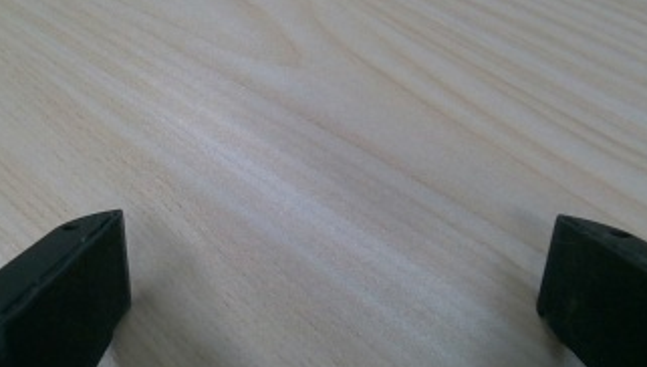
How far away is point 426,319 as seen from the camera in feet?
0.320

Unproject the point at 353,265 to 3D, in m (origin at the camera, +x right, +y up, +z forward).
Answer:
(0.007, -0.019, 0.102)

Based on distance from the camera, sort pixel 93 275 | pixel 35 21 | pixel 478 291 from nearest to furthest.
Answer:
pixel 93 275 → pixel 478 291 → pixel 35 21

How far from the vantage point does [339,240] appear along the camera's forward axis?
10.5 centimetres

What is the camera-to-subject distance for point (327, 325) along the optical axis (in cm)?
9.5

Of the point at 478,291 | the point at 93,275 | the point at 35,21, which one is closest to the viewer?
the point at 93,275

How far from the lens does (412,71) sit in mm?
133

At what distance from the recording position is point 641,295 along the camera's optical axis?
0.067m

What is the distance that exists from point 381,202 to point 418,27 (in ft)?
0.211

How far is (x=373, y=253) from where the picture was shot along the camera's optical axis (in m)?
0.104

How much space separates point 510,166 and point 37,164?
0.407 feet

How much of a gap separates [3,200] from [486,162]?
124 millimetres

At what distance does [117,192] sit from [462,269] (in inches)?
3.38

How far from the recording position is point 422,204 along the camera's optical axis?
0.365 ft

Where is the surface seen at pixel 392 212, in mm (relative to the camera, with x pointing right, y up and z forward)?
(17, -7, 110)

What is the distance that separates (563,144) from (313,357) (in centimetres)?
8.8

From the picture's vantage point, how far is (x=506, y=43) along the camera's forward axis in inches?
5.55

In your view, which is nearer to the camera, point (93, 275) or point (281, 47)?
point (93, 275)

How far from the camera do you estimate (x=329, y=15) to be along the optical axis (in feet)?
0.467

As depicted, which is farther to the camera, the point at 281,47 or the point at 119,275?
the point at 281,47

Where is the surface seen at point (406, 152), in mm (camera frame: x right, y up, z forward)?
(22, 8, 119)

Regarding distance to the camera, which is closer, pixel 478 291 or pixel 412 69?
pixel 478 291

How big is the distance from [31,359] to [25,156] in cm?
7.7
